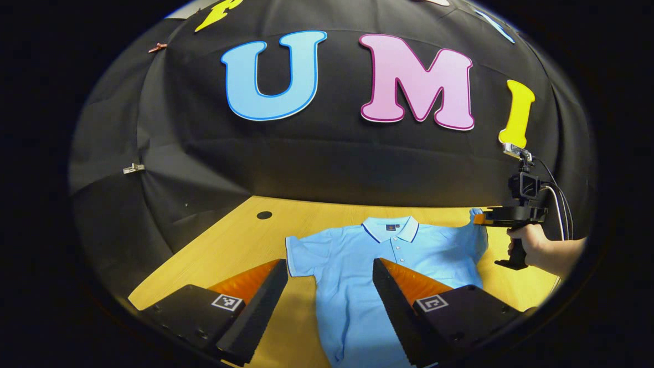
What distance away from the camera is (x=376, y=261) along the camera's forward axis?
14.0cm

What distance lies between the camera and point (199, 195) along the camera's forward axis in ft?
1.894

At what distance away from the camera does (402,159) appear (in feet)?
1.537

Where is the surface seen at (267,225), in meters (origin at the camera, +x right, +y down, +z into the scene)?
(-0.173, 0.135, 0.489)

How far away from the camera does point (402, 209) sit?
55.9 centimetres

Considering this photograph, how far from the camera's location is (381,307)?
0.710ft

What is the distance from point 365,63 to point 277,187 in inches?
20.45

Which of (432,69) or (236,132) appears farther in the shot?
(236,132)

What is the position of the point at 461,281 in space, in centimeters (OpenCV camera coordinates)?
(26.6, 22.5, 22.7)

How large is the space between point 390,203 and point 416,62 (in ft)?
1.664

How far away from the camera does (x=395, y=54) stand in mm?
315

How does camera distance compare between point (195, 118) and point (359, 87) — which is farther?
point (195, 118)

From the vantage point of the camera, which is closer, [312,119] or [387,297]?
[387,297]

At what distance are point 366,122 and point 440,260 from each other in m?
0.420

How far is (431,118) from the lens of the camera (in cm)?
38.6

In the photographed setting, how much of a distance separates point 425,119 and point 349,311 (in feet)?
1.674

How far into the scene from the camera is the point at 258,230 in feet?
1.513

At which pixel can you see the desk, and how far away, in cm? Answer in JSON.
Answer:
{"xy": [238, 245], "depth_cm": 39.7}

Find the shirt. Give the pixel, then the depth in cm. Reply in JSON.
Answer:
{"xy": [356, 275], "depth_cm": 29.9}
